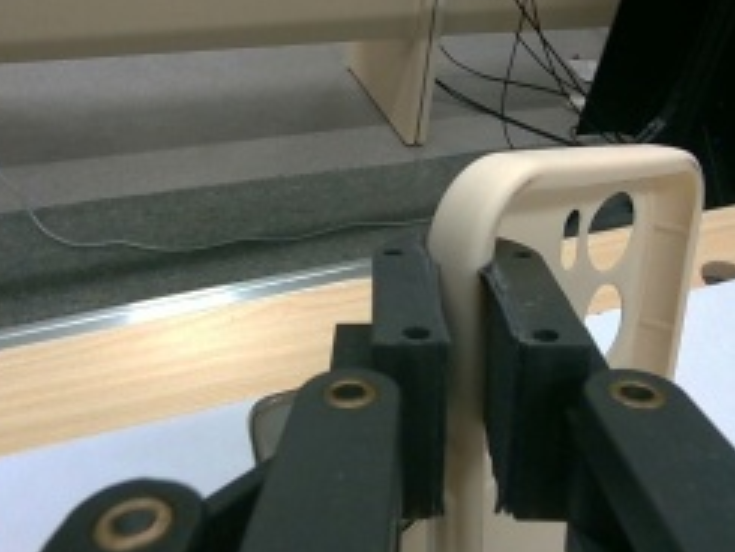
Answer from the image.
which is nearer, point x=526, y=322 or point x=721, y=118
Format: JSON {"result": "point x=526, y=322"}
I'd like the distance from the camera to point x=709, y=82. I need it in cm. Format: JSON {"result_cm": 133.6}
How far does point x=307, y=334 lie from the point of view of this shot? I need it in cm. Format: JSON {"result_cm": 44.8}
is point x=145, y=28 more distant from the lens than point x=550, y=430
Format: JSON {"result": true}
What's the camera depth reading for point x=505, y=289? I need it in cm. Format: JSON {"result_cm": 9.0}
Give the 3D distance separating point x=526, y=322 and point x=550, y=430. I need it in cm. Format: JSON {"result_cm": 1.3}
